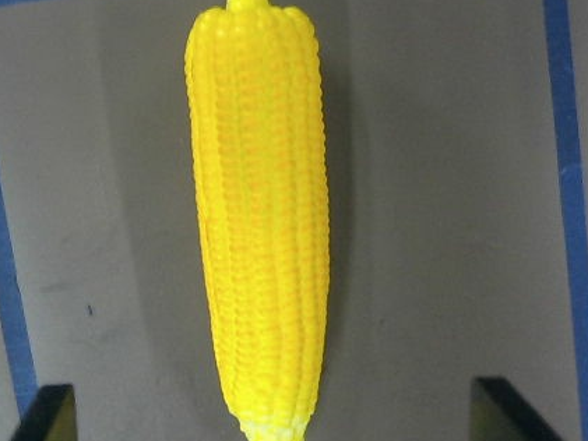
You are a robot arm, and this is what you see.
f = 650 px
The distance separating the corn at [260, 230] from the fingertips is 0.072 meters.
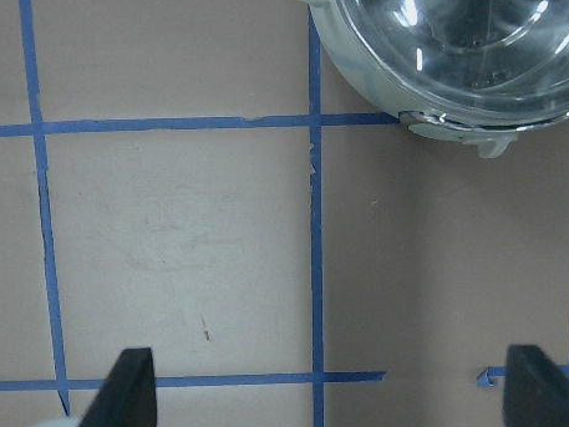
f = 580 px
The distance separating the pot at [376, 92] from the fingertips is 0.290 meters.
